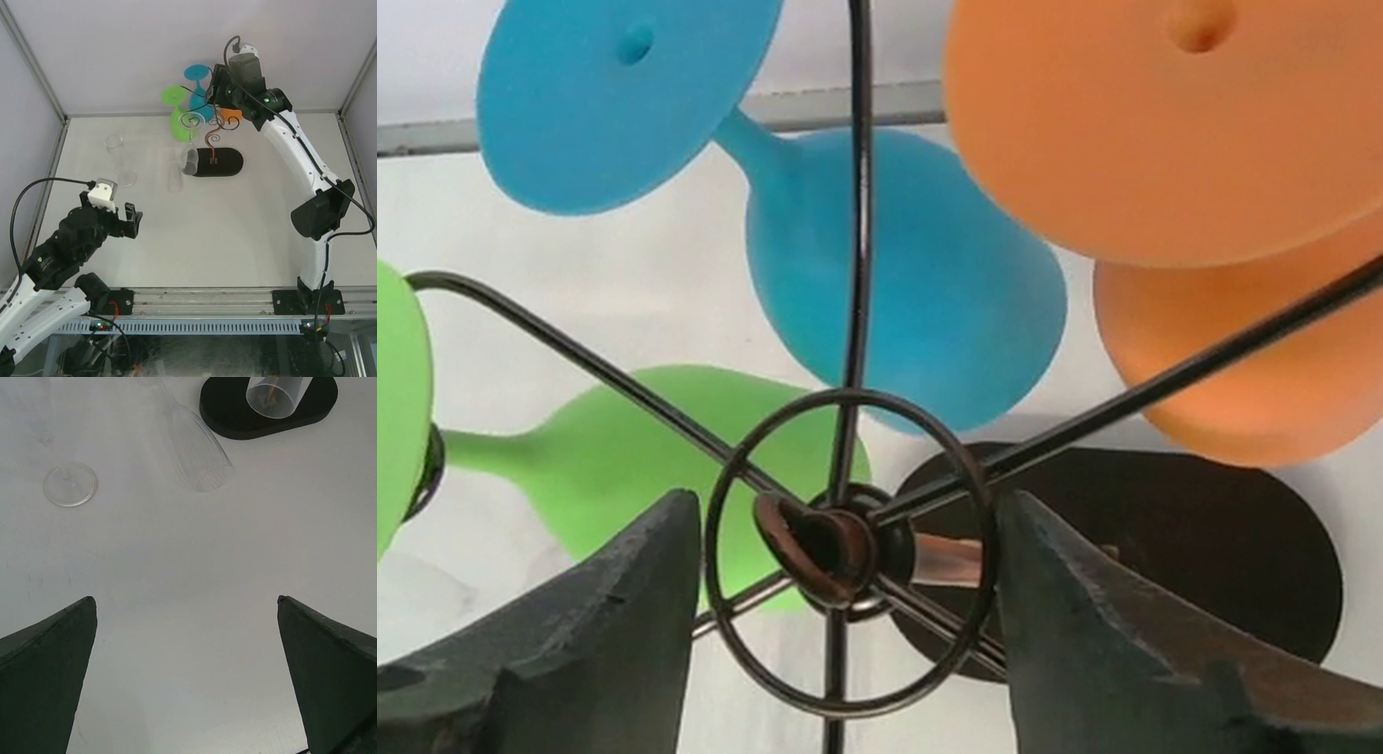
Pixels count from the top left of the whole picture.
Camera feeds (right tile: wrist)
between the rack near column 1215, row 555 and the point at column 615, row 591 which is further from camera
the rack near column 1215, row 555

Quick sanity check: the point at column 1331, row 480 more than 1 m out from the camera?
no

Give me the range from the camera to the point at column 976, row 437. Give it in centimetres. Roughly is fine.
roughly 48 cm

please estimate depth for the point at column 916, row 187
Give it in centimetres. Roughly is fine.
roughly 24 cm

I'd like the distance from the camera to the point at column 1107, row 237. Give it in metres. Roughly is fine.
roughly 0.12 m

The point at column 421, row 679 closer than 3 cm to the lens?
no

